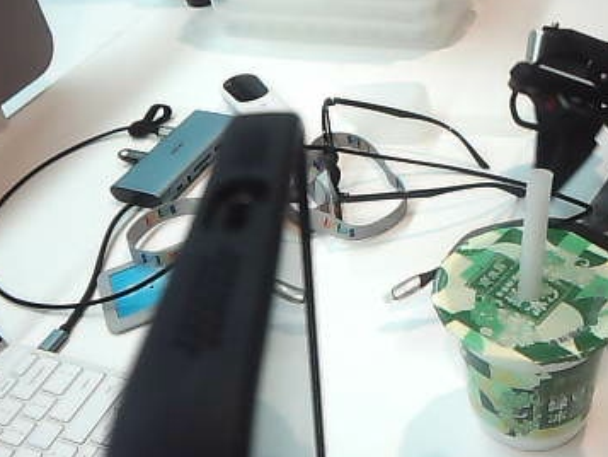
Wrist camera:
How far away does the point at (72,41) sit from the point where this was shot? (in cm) I'd estimate 92.1 centimeters.
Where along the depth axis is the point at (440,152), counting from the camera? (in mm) The camera is 628 millimeters from the point at (440,152).
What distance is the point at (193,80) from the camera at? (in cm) The camera is 79.8 centimeters from the point at (193,80).
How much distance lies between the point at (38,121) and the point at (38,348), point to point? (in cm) Estimated: 32.6 centimeters.
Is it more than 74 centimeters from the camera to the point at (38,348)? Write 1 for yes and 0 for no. 0
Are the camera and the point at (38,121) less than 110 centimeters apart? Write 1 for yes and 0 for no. 1
